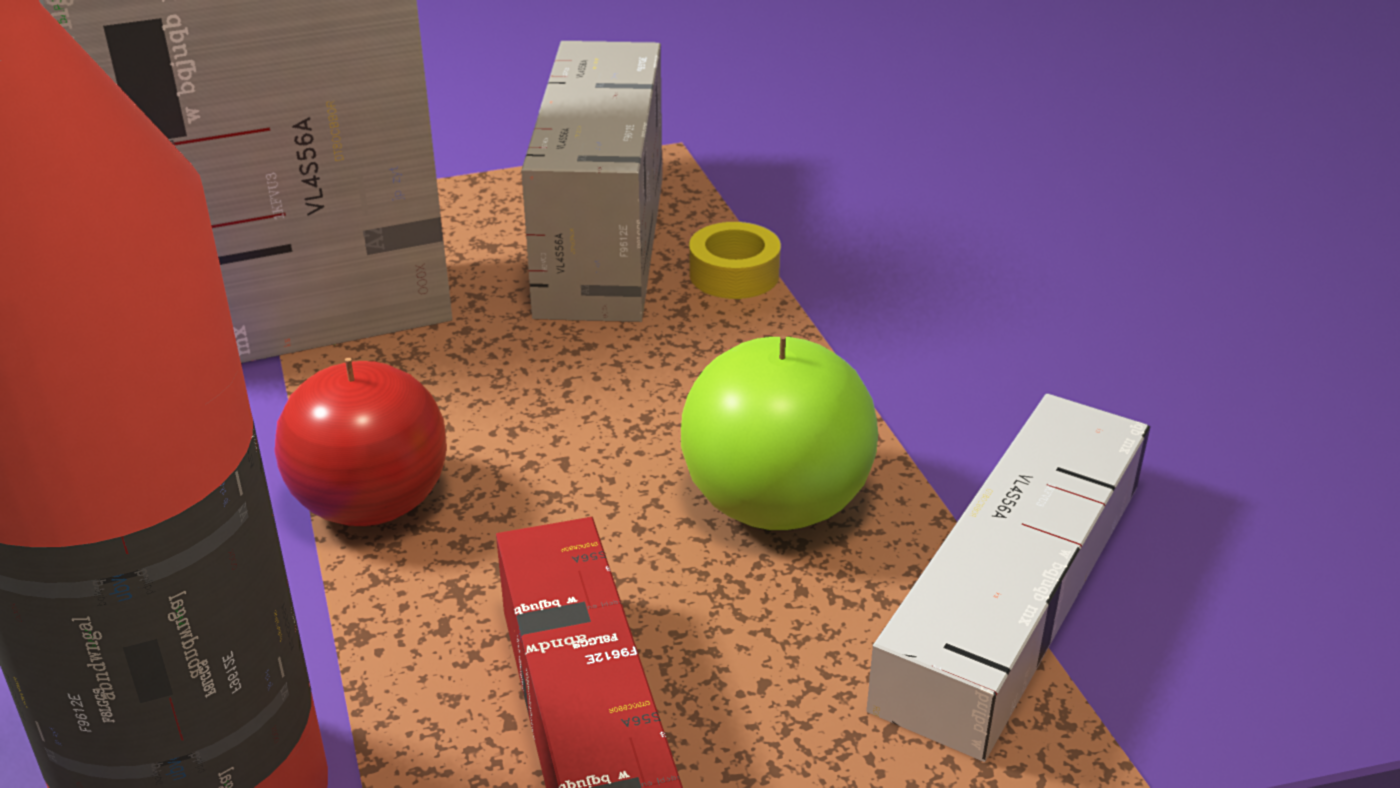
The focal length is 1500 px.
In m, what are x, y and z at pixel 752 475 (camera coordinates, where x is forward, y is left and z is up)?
(0.594, -0.021, -0.032)

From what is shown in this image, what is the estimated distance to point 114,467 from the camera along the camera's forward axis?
0.391 meters

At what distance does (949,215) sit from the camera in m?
0.864

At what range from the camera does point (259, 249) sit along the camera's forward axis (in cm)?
70.7

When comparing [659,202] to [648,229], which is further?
[659,202]

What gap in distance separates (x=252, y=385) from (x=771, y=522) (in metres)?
0.278

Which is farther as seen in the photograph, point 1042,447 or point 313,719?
point 1042,447

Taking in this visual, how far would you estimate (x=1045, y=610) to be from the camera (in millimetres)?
549

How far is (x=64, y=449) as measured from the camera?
1.252 ft

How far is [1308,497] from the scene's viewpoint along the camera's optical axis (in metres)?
0.659

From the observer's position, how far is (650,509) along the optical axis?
649 millimetres

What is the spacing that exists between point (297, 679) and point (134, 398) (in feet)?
0.455

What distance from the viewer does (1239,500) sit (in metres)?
0.657

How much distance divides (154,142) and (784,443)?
11.07 inches

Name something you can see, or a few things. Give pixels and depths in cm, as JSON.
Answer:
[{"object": "box", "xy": [1006, 577], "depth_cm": 56.2}]

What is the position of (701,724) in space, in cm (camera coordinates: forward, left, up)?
(55.0, -0.1, -12.1)

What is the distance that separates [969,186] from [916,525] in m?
0.318

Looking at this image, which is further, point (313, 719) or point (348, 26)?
point (348, 26)
